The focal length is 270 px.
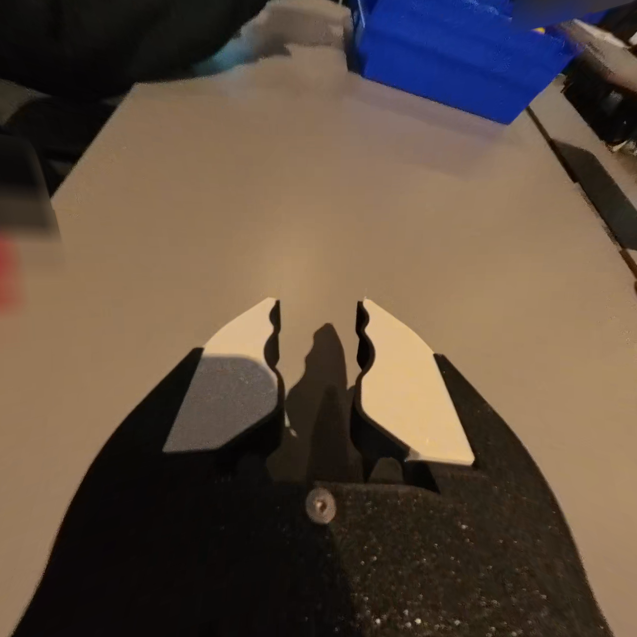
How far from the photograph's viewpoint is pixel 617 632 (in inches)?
5.74

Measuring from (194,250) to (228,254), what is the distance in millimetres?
23

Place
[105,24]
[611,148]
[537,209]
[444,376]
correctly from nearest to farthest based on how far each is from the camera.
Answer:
1. [444,376]
2. [105,24]
3. [537,209]
4. [611,148]

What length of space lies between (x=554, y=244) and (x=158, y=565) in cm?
42.7

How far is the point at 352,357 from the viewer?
0.599 feet

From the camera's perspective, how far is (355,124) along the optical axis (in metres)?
0.328

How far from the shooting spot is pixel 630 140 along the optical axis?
3.269 metres

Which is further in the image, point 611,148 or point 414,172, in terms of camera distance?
point 611,148

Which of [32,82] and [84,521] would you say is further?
[32,82]

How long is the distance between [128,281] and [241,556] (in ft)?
0.577

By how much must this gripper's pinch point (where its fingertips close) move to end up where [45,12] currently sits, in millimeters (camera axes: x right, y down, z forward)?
(-212, -228, 65)

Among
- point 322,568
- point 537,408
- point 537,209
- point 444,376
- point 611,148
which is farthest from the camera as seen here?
point 611,148

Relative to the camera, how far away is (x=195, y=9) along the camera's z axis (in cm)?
24.0

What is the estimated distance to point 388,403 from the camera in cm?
7.2

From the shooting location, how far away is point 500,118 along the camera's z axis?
0.439 meters

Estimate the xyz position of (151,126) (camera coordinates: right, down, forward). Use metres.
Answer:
(-0.148, -0.170, 0.237)

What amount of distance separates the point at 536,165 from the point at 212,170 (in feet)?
1.542

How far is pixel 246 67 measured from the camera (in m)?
0.325

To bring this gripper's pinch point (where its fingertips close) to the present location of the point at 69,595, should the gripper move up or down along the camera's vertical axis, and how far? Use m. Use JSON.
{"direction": "down", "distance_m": 0.053}

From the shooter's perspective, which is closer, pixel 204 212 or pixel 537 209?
pixel 204 212

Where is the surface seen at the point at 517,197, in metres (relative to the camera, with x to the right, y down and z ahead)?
(0.256, -0.156, 0.344)

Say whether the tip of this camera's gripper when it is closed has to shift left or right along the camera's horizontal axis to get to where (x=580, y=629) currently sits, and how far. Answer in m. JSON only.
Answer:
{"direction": "right", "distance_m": 0.039}

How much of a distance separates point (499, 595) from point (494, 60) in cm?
55.7

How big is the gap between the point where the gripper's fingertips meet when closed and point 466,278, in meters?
0.177

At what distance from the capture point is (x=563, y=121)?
0.538 metres

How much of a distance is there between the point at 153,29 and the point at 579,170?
61.0 cm

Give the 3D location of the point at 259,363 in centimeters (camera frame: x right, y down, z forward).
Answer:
(-1.9, 1.4, 8.5)
